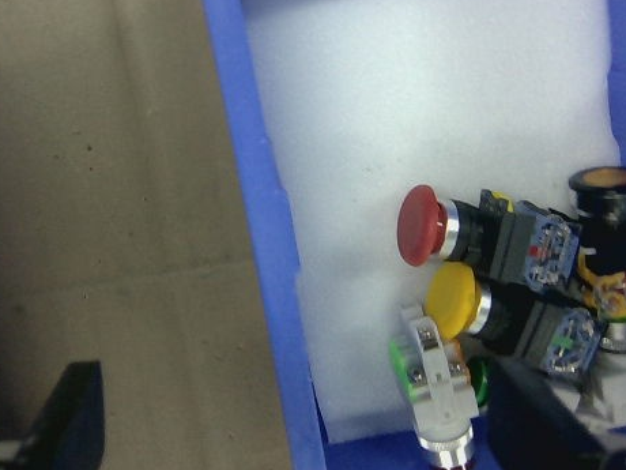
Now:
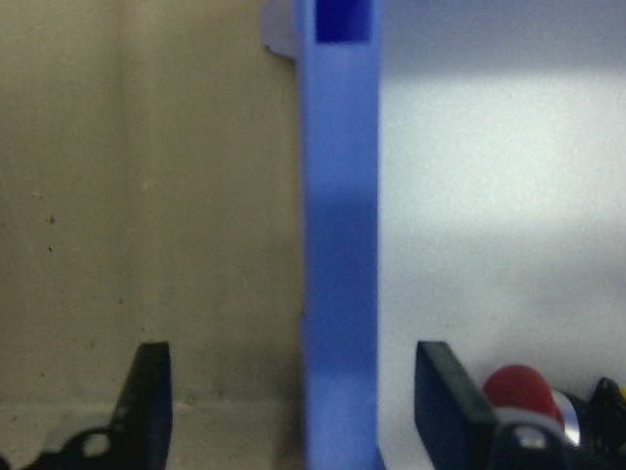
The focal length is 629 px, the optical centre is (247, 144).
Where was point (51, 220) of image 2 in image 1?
[88, 148]
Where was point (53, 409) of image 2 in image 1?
[111, 285]
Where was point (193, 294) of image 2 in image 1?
[196, 186]
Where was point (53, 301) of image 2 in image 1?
[99, 206]
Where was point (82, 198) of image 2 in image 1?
[107, 129]
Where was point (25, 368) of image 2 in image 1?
[87, 258]
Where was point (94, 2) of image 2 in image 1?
out of view
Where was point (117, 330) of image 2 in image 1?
[147, 220]
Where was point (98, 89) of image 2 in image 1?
[106, 50]
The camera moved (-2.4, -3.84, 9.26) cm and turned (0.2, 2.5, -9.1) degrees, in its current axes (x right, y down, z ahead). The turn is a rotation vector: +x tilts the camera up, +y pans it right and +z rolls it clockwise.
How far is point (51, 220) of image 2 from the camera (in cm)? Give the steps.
Match in image 1: (88, 148)
Lens distortion: small
Without the rotation = (88, 148) rotated by (-0.2, -2.5, 9.1) degrees = (60, 123)
Disparity in y = 123 − 220 = -97 px
Pixels from centre = 123 − 144 = -21 px
Depth = (focal length × move down − pixels from centre × move ahead) / disparity = (629 × (-3.84) − (-21) × 9.26) / (-97) = (-2415.36 − (-194.46)) / (-97) = -2220.9 / (-97) = 22.9 cm
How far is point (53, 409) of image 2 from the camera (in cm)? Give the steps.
Match in image 1: (111, 285)
Lens distortion: small
Without the rotation = (111, 285) rotated by (-0.2, -2.5, 9.1) degrees = (61, 263)
Disparity in y = 263 − 409 = -146 px
Pixels from centre = 263 − 144 = 119 px
Depth = (focal length × move down − pixels from centre × move ahead) / disparity = (629 × (-3.84) − 119 × 9.26) / (-146) = (-2415.36 − 1101.94) / (-146) = -3517.3 / (-146) = 24.1 cm
